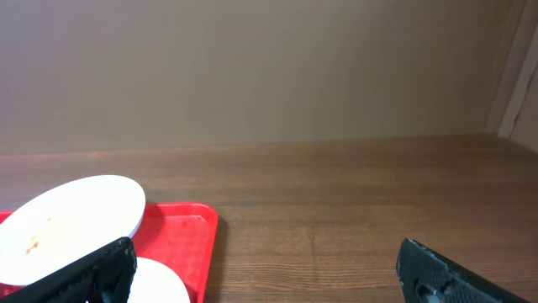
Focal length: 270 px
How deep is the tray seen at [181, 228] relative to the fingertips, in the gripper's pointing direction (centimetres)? Around 22.4 centimetres to go.
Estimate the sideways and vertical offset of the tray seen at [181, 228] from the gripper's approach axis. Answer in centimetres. The gripper should go 11.9 centimetres to the left and 18.2 centimetres down.
